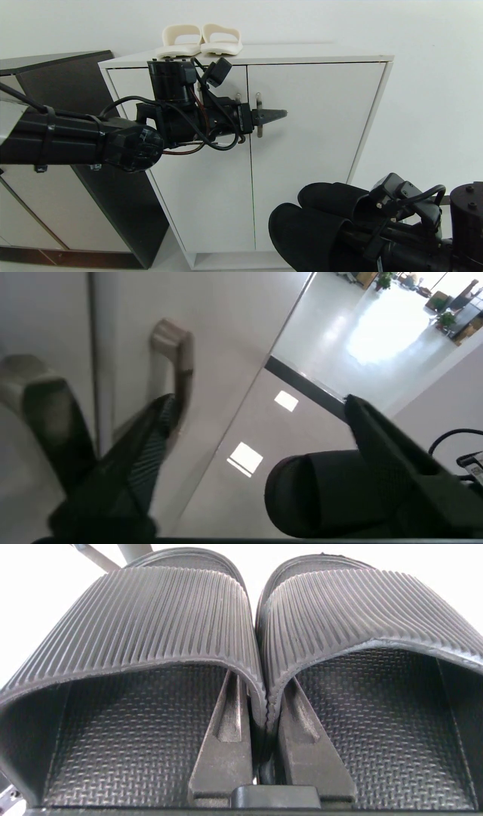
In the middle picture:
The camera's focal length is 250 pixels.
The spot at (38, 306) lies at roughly 71 mm from the camera.
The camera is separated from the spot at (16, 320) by 68 mm.
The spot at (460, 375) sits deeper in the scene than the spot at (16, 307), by 1095 mm.
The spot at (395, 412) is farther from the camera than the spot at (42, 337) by 1301 mm.
